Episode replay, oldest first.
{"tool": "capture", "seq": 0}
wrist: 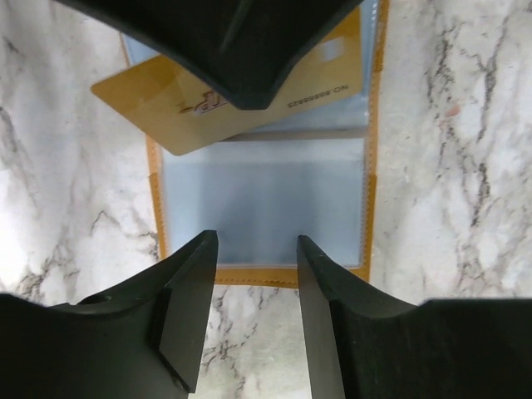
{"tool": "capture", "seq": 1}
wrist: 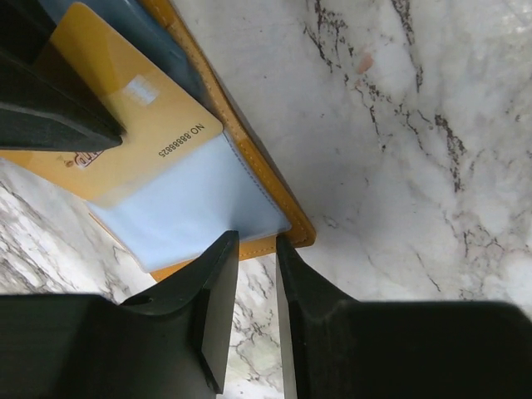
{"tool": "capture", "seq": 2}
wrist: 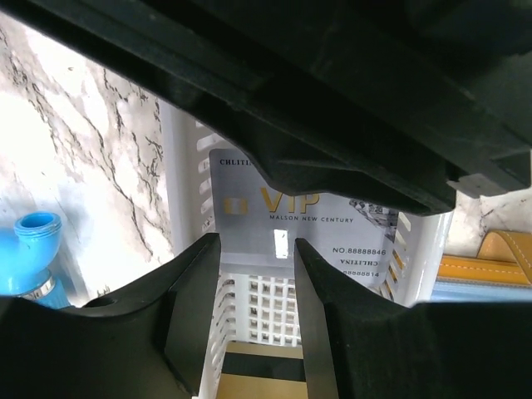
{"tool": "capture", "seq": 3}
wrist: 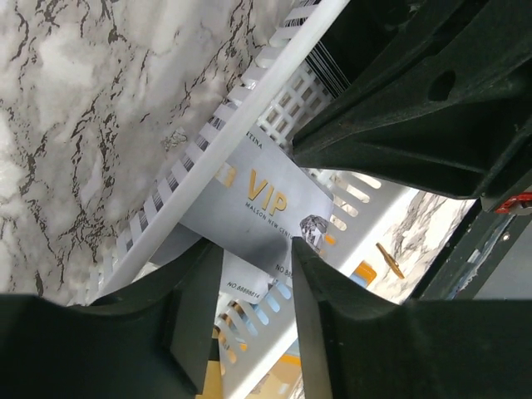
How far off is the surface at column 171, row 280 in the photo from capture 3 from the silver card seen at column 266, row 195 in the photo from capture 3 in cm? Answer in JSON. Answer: {"value_cm": 7.2}
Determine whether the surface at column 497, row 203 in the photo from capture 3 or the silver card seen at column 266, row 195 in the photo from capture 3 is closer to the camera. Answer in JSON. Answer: {"value": "surface at column 497, row 203 in the photo from capture 3"}
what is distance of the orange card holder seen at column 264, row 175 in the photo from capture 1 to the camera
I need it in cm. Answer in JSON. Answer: {"value_cm": 12.8}
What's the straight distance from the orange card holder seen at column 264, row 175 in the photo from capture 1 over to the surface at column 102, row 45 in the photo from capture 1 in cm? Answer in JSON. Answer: {"value_cm": 6.8}
